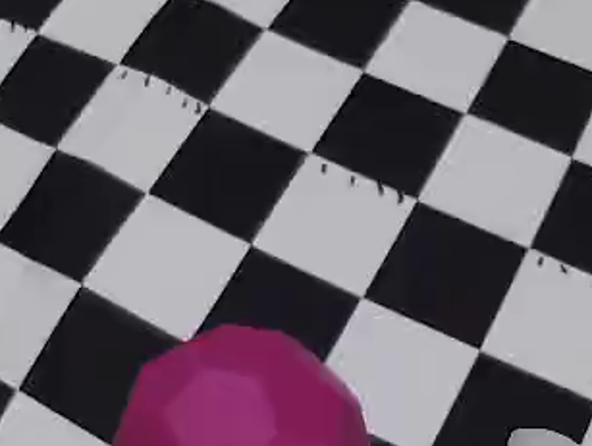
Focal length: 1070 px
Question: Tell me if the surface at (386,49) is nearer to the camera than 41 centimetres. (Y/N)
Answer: Y

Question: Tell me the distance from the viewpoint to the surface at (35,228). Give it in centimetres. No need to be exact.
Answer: 17 centimetres

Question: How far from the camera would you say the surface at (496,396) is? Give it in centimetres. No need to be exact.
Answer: 16 centimetres

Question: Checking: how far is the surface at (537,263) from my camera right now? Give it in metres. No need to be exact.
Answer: 0.17 metres

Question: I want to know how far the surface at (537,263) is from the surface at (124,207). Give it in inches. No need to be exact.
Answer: 3 inches

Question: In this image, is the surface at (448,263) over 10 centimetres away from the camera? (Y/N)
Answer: Y

